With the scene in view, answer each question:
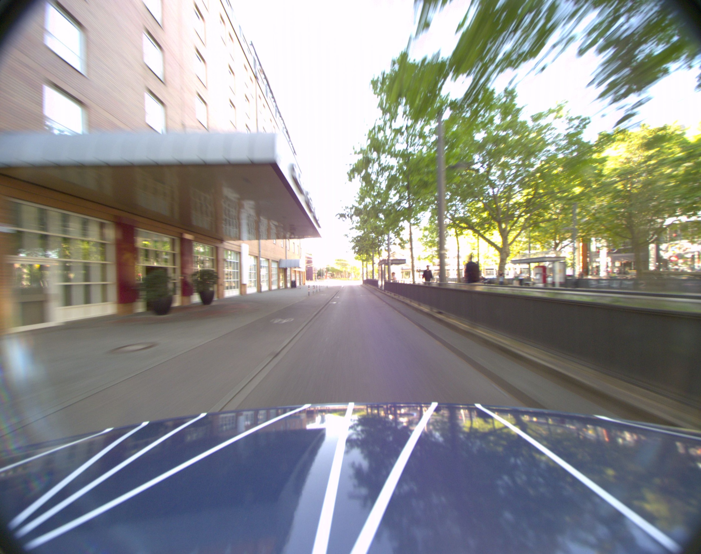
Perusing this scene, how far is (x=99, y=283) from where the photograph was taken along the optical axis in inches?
380

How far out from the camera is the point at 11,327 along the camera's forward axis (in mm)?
6762

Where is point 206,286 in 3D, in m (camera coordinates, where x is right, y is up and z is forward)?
(-8.12, -0.37, 13.74)

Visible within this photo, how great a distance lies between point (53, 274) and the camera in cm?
787

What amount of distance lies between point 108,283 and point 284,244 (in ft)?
88.5

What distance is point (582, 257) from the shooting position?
63250 mm

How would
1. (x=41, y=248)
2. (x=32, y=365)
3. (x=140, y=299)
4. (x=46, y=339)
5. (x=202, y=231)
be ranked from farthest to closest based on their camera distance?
1. (x=202, y=231)
2. (x=140, y=299)
3. (x=41, y=248)
4. (x=46, y=339)
5. (x=32, y=365)

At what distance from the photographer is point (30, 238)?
7.28m

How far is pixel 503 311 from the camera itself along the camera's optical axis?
13.6 ft

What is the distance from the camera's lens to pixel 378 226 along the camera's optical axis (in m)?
22.9

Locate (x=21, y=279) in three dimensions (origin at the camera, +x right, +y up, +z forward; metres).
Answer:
(-9.93, 0.02, 7.40)

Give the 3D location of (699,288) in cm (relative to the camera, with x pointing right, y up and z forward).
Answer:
(1734, -43, 1227)

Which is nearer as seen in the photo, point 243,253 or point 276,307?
point 276,307

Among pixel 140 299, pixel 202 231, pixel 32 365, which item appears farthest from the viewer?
pixel 202 231

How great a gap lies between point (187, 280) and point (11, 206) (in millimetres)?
7316

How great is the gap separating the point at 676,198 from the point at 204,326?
41556mm

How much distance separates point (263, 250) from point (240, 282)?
6.39 metres

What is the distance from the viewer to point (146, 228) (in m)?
11.3

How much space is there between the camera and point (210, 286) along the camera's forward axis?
1442 centimetres

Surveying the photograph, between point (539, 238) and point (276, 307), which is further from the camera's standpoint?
point (539, 238)

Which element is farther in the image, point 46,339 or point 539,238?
point 539,238

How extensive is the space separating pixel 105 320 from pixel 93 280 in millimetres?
1556

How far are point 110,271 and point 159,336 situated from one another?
5.09 m
